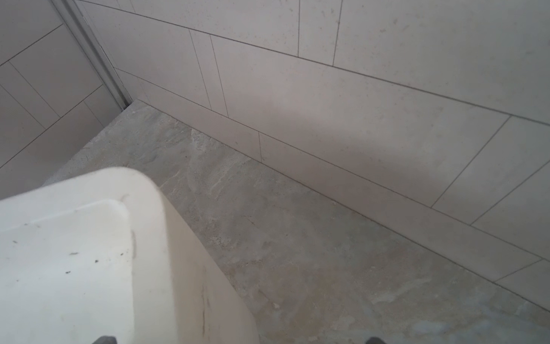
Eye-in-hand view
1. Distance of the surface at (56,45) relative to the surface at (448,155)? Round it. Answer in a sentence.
My estimate is 64 centimetres.
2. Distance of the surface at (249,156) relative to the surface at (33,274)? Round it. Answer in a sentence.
My estimate is 35 centimetres.
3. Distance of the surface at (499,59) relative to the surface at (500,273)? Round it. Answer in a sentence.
My estimate is 24 centimetres.
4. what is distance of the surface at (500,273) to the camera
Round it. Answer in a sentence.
The depth is 32 centimetres.
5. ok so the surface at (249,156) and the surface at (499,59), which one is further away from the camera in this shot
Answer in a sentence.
The more distant is the surface at (249,156).
